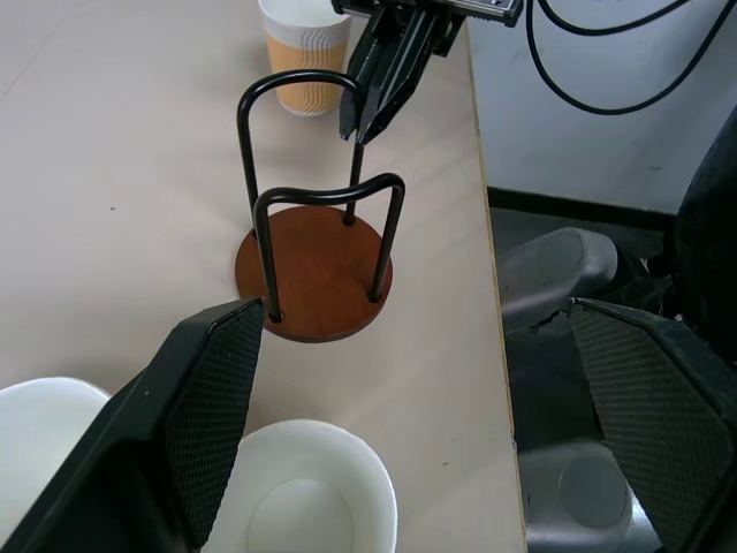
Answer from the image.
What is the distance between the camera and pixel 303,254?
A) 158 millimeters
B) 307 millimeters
B
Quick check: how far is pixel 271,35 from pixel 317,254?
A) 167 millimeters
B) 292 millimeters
A
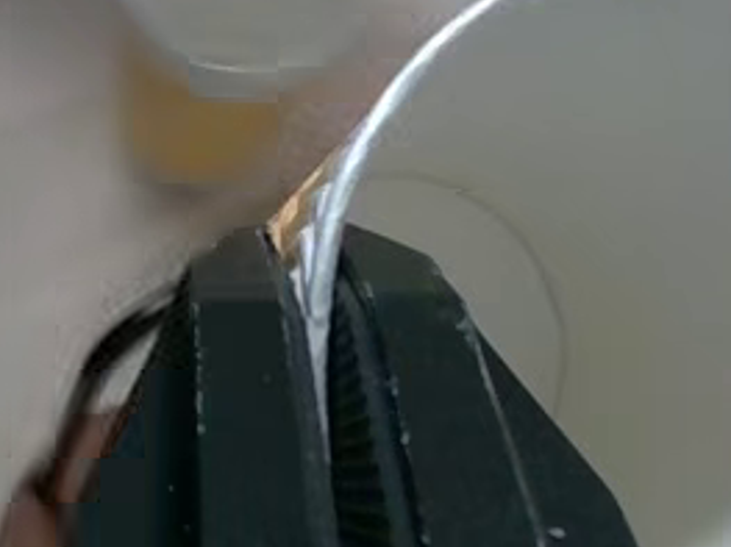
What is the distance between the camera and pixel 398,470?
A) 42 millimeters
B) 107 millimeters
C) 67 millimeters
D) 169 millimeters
C
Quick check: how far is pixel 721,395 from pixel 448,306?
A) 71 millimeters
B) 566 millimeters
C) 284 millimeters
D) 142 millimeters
A
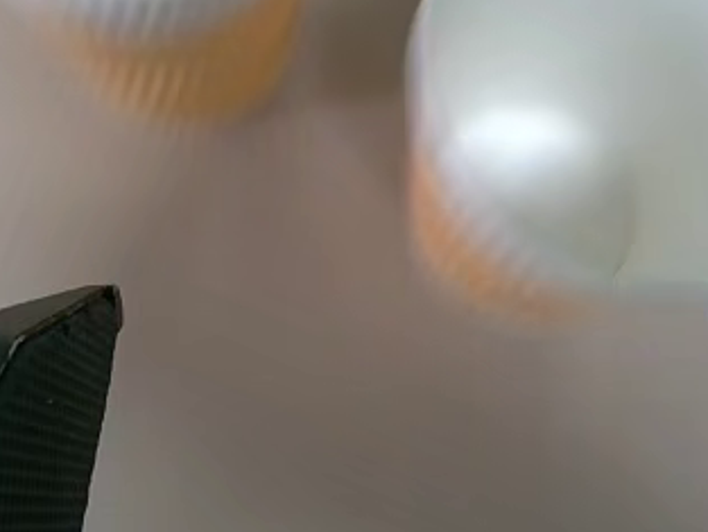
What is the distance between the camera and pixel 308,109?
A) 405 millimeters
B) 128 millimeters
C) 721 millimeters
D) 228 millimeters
D
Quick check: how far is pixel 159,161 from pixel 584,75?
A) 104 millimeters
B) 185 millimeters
A
